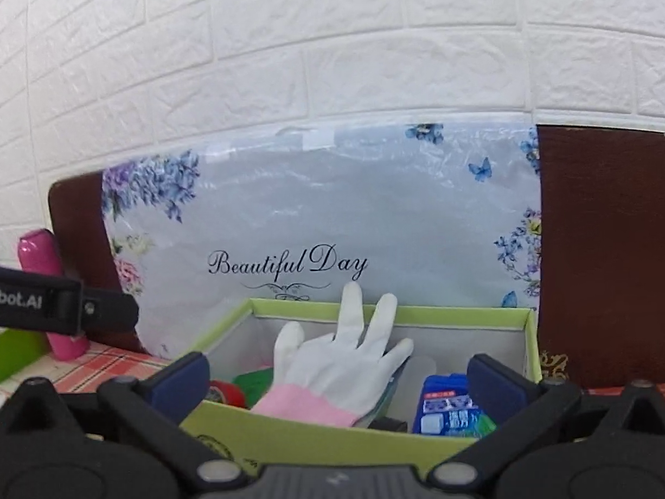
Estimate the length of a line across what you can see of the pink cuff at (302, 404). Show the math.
True span ≈ 6.7 cm
Edge pixels: (262, 397), (352, 413)
Span in pixels = sqrt((352 - 262)^2 + (413 - 397)^2) = 91 px
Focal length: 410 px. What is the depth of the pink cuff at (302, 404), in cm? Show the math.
Distance = focal length * true span / span in pixels = 410 * 6.7 / 91 = 30.2 cm
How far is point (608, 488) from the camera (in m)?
0.044
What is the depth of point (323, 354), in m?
0.317
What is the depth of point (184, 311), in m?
0.452
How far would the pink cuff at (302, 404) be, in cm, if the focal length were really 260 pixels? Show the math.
Distance = focal length * true span / span in pixels = 260 * 6.7 / 91 = 19.1 cm
